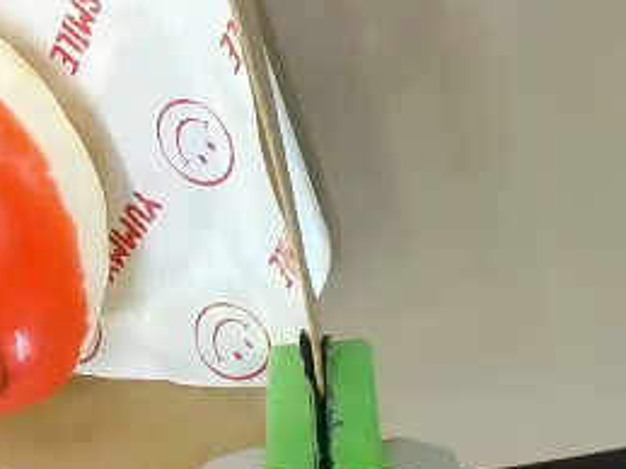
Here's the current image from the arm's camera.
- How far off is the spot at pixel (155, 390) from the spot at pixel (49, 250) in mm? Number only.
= 54
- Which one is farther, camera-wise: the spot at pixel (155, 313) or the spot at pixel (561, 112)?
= spot at pixel (561, 112)
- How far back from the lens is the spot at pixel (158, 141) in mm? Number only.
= 168
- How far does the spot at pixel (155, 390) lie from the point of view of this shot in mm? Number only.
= 199
